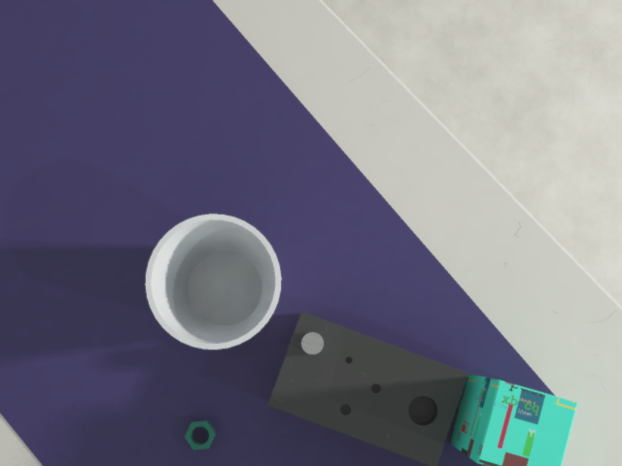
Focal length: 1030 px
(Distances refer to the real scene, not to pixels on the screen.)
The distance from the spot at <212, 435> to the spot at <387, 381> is 11.1 centimeters.
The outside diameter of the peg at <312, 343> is 1.2 centimeters.
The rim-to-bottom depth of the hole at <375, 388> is 0.7 centimeters.
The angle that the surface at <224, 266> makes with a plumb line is 90 deg.
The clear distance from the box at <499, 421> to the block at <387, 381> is 0.5 centimeters.
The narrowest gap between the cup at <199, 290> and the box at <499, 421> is 12.0 centimeters.
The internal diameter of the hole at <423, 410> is 1.7 centimeters.
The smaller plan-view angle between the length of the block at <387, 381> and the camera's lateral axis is 20 deg.
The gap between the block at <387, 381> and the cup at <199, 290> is 1.8 centimeters.
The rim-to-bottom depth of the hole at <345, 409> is 0.6 centimeters.
